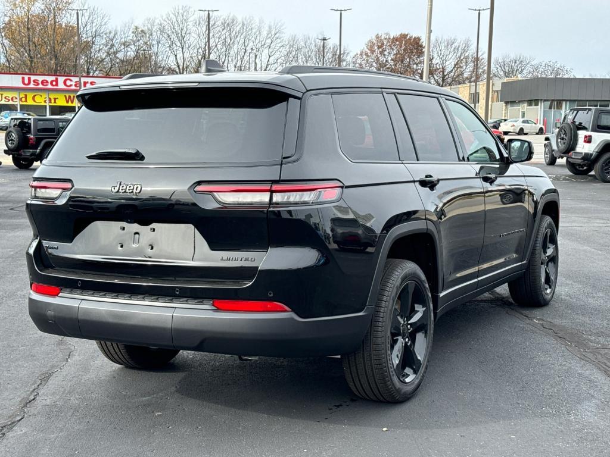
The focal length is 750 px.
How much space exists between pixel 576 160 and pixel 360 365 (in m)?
20.3

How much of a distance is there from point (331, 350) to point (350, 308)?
0.72ft

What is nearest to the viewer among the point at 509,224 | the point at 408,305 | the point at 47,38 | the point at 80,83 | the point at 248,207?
the point at 248,207

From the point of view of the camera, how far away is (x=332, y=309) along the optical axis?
3.53m

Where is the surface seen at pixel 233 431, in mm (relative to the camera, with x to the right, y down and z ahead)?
(-354, 1000, 3699)

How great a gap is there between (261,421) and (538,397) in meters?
1.57

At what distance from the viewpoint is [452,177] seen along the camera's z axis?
4.69 m

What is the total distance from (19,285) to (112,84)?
13.0 ft

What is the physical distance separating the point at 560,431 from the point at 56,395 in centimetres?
270

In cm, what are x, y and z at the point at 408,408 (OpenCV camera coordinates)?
(56, 97, 404)

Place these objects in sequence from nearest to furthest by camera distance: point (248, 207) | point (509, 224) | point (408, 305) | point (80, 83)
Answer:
point (248, 207), point (408, 305), point (509, 224), point (80, 83)

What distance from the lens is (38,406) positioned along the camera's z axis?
404 cm

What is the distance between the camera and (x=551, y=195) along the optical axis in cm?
637

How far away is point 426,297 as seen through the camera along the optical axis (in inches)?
169

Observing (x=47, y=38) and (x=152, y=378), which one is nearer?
(x=152, y=378)

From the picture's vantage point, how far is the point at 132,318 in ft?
11.5

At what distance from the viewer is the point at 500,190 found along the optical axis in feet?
17.6

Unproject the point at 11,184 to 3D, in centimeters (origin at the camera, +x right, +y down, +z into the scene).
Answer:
(-775, -117, 1983)

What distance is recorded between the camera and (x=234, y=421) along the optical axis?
3826 millimetres

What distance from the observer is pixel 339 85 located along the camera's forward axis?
3.94m

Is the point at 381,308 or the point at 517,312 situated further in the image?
the point at 517,312

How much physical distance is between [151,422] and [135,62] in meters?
75.2

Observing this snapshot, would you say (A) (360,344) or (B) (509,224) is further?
(B) (509,224)
